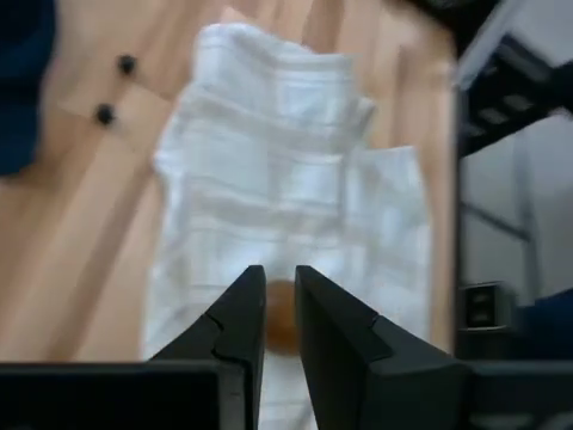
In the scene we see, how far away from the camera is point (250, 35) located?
342 mm

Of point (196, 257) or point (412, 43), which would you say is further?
point (412, 43)

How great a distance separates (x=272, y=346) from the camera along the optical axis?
0.796ft

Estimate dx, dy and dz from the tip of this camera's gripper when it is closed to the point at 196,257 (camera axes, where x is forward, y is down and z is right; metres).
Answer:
(0.144, 0.008, -0.060)

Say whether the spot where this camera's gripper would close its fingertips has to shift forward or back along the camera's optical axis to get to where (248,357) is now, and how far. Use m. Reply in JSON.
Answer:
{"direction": "back", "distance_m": 0.050}

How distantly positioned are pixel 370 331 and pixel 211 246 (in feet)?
0.658

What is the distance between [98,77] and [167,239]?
0.146 m

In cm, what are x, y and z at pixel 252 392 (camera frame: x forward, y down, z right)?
(6.5, 3.0, -0.6)

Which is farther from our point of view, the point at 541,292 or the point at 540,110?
the point at 541,292

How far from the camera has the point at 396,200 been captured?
1.324ft

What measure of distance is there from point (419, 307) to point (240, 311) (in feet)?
1.100

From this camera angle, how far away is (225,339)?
0.064 metres

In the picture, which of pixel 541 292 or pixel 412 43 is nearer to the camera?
pixel 412 43

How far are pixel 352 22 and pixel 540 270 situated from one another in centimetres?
208.0

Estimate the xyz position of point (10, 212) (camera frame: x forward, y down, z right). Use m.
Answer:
(0.231, -0.002, -0.177)

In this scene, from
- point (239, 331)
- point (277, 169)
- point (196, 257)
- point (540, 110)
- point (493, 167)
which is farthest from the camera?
point (493, 167)

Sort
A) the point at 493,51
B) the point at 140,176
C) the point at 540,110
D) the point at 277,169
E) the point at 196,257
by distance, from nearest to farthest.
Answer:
the point at 196,257
the point at 140,176
the point at 277,169
the point at 493,51
the point at 540,110

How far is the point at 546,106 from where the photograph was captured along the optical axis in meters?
0.685

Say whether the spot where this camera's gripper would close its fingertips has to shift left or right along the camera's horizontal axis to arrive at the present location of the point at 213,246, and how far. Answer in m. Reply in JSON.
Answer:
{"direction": "left", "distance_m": 0.050}

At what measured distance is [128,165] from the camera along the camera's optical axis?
0.929ft

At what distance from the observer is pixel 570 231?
237.8 cm

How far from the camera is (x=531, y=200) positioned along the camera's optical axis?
230.2cm

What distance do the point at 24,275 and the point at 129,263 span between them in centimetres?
6.4

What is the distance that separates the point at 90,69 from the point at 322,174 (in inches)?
8.40

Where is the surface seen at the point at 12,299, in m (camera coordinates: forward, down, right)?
(0.216, 0.051, -0.165)

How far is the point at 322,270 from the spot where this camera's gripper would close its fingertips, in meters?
0.207

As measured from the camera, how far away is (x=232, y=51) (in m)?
0.324
